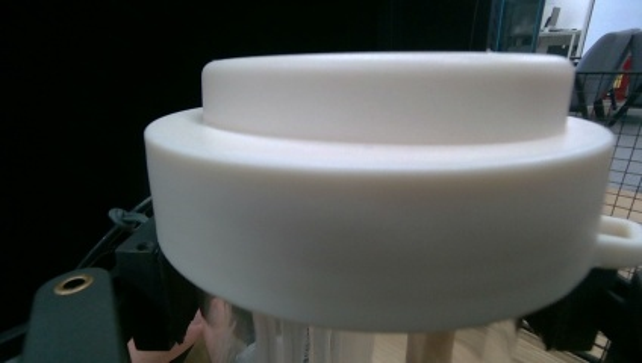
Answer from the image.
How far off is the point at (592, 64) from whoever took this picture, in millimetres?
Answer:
2772
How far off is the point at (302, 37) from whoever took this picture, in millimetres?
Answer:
1146
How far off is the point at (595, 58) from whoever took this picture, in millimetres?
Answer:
2754
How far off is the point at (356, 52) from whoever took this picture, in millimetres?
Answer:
1370
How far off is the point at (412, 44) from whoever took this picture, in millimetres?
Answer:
1377
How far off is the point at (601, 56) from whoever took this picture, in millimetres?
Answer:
2741
